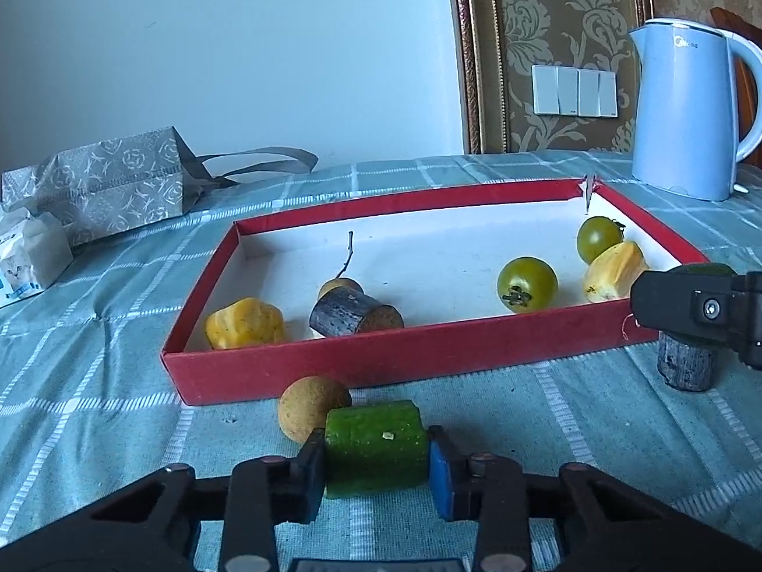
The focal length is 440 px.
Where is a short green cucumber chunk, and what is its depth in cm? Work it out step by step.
Pixel: (375, 443)
Endpoints: (368, 405), (379, 493)
Apparent size = √((379 − 368)² + (493 − 405)²) = 89 px
Actual size ≈ 2.9 cm
Depth = focal length × actual size / apparent size = 440 × 2.9 / 89 = 14.3 cm
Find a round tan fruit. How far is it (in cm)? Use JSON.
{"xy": [313, 408], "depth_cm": 17.0}
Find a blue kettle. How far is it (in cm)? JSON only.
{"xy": [684, 108], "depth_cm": 38.3}
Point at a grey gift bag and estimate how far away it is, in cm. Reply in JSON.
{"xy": [108, 178], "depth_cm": 45.9}
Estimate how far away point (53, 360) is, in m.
0.262
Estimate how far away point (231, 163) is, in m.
0.574
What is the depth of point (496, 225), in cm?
34.9
